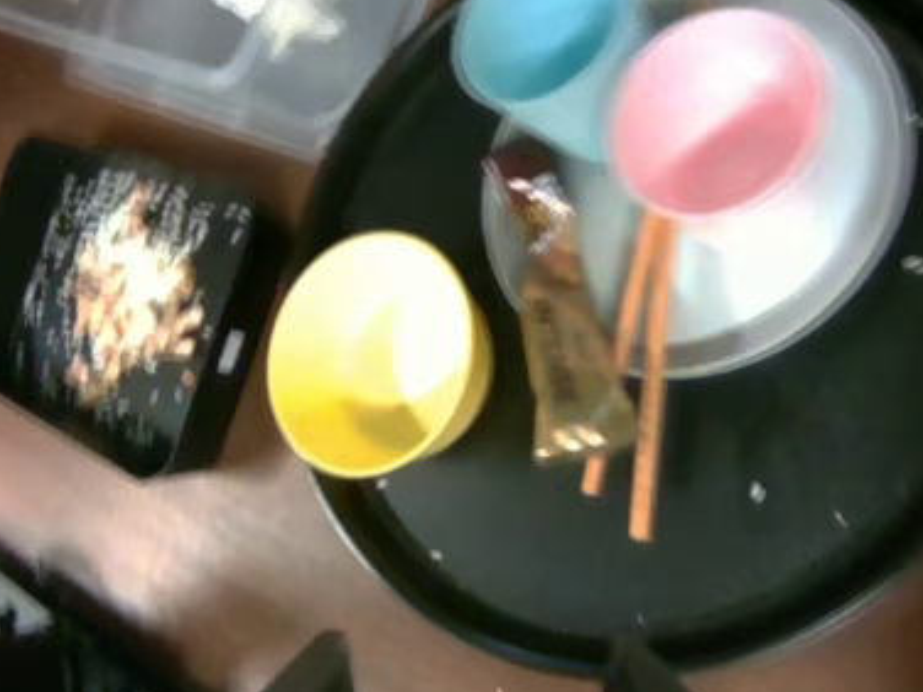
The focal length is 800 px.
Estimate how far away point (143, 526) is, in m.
0.52
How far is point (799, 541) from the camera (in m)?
0.33
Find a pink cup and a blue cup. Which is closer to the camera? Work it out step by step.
Pink cup: at (720, 104), depth ≈ 28.4 cm
Blue cup: at (551, 28), depth ≈ 35.0 cm
Comparison: 28.4 < 35.0
Closer to the camera: pink cup
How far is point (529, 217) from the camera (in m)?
0.39
